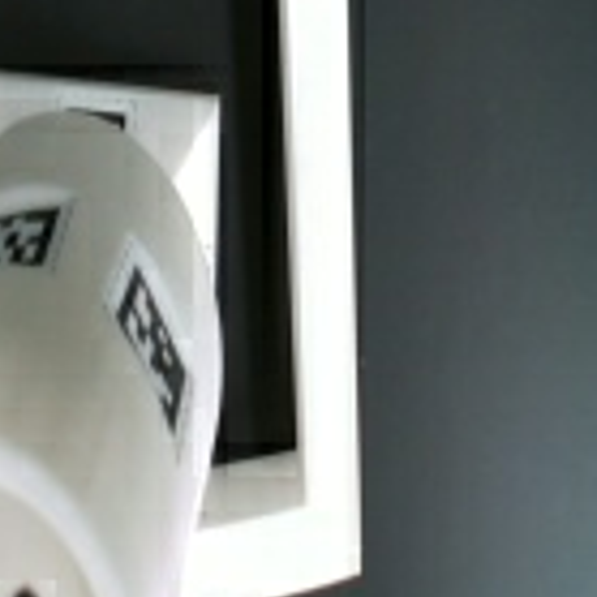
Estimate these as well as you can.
Looking at this photo, what's the depth of point (208,19)? Use metres.
~0.250 m.

Compute the depth of point (19,539) in camera coordinates. Use metres.
~0.132 m.

Is point (156,143) nearer than 0.4 m to the camera or not?
Yes.

How far is point (285,96) from me, looking through this camera? Use metres.
~0.234 m.

I'd like to know the distance between point (466,410) and point (156,143). Use metres.
~0.143 m.

Which of point (88,332) and point (466,410) is at the greater distance from the camera?
Point (466,410).

Find the depth of point (238,307). Use metres.
~0.268 m.

How far is point (88,332) away from point (208,19)? Use metres.
~0.126 m.

